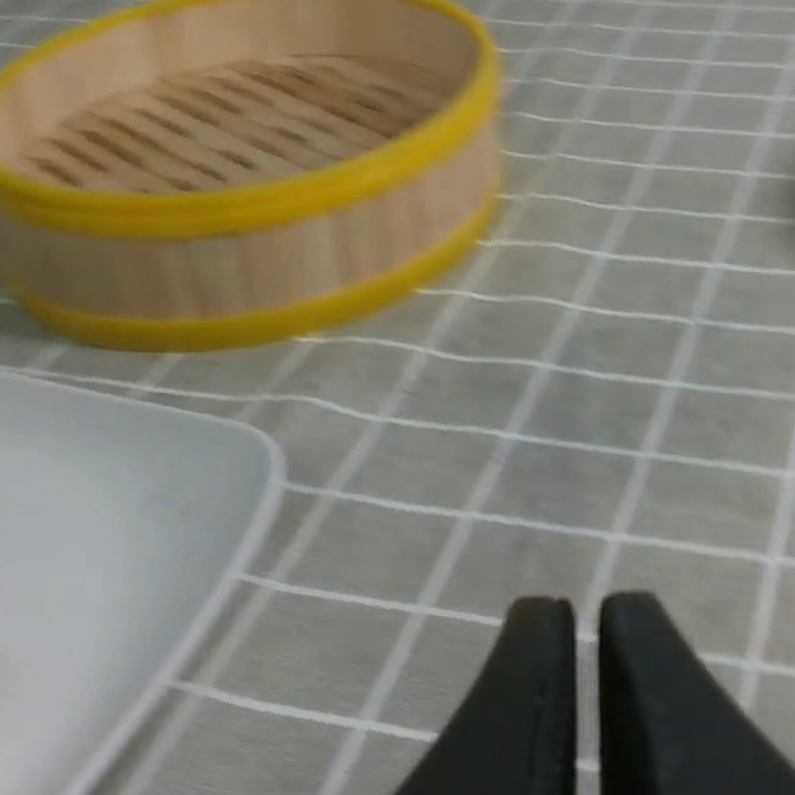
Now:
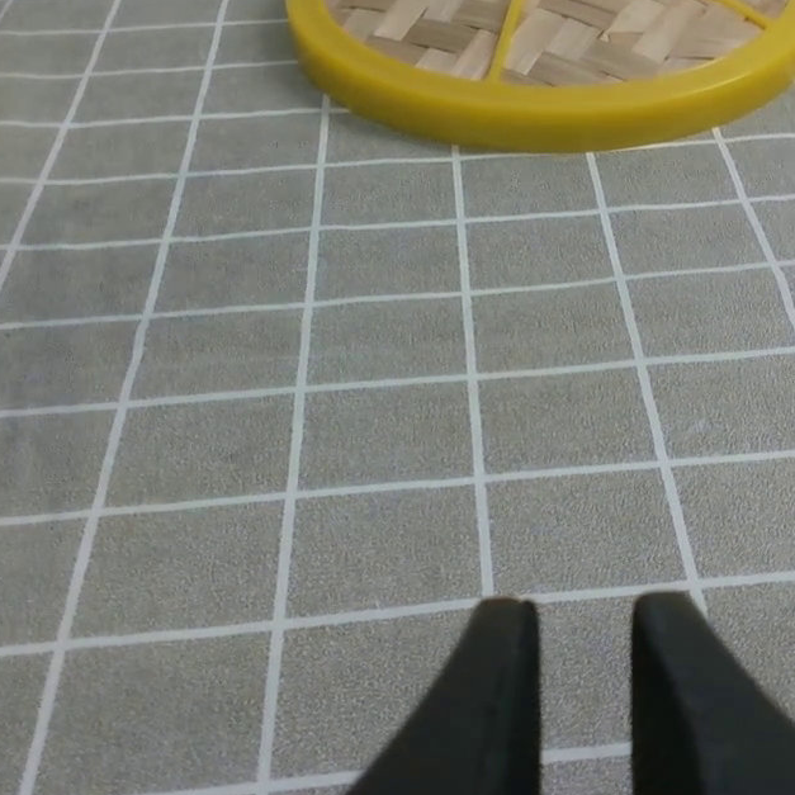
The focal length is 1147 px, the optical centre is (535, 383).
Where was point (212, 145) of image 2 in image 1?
[726, 296]
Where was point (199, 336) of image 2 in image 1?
[690, 484]
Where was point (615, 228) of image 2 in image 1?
out of view
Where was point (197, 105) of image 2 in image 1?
[717, 254]
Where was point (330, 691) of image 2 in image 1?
out of view
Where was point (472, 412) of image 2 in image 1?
out of view
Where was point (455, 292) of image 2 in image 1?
out of view
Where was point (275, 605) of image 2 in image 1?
hidden
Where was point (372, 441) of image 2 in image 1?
out of view
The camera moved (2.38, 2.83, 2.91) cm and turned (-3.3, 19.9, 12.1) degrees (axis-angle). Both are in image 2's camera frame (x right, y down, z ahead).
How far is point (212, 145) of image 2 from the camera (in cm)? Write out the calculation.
Match in image 1: (726, 296)
Lens distortion: small
With the camera's turn undone = (726, 296) rotated by (3.3, -19.9, -12.1) degrees = (296, 232)
Parallax in y = 232 − 145 = 87 px
Pixels from centre = 232 − 383 = -151 px
Depth = (focal length × move down − pixels from centre × move ahead) / parallax = (1147 × 2.83 − (-151) × 2.91) / 87 = (3246.01 − (-439.41)) / 87 = 3685.42 / 87 = 42.4 cm
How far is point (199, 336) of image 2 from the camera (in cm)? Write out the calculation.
Match in image 1: (690, 484)
Lens distortion: small
With the camera's turn undone = (690, 484) rotated by (3.3, -19.9, -12.1) degrees = (301, 426)
Parallax in x = 301 − 199 = 102 px
Pixels from centre = 301 − 535 = -234 px
Depth = (focal length × move right − pixels from centre × move ahead) / parallax = (1147 × 2.38 − (-234) × 2.91) / 102 = (2729.86 − (-680.94)) / 102 = 3410.8 / 102 = 33.4 cm
